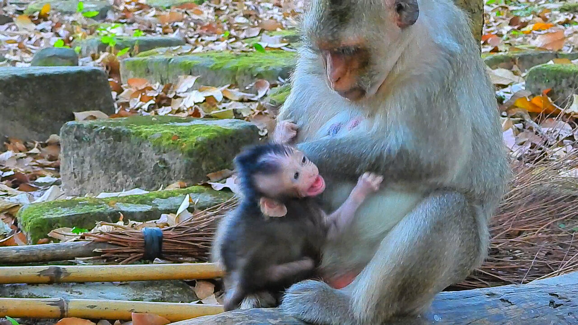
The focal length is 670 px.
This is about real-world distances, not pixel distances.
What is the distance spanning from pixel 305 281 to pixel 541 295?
1.04m

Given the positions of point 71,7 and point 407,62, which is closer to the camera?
point 407,62

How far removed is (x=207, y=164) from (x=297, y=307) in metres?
2.59

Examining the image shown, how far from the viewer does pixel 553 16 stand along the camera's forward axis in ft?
37.3

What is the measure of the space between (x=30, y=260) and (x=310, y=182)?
1735 millimetres

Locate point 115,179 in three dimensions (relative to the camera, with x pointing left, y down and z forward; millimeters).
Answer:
(1428, 143, 5500)

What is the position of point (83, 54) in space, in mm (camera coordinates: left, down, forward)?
(3244, -1709, 10570)

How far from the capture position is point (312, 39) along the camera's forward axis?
2.66 m

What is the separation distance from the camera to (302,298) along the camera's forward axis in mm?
2715

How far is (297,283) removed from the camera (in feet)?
9.34

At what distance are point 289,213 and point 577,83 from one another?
4369mm

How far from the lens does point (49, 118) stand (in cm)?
729

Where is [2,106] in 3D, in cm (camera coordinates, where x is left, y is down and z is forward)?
(302, -59, 707)

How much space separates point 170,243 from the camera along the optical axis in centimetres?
394

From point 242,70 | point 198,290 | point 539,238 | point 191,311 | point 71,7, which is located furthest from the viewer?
point 71,7

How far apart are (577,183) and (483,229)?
7.19 ft

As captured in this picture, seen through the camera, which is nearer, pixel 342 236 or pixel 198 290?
pixel 342 236

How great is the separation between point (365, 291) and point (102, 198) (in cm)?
269

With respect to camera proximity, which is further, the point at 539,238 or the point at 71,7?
the point at 71,7

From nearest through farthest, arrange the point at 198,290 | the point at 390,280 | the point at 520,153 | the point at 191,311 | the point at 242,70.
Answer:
the point at 390,280
the point at 191,311
the point at 198,290
the point at 520,153
the point at 242,70

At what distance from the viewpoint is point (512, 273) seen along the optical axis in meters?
4.03

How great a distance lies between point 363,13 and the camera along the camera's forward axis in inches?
100

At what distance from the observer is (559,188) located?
4.72 m
